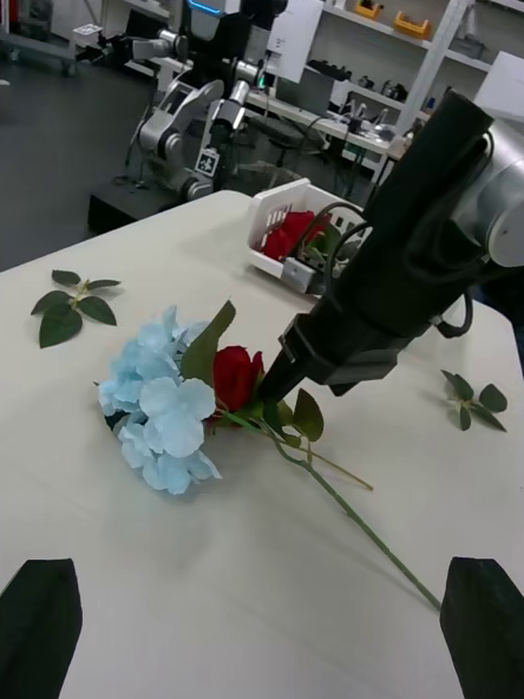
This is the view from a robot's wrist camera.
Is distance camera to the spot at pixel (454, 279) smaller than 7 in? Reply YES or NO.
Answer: NO
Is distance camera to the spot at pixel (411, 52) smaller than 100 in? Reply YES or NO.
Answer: NO
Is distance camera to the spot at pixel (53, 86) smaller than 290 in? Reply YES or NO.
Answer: YES
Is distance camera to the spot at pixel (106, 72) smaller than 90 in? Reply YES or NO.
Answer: NO
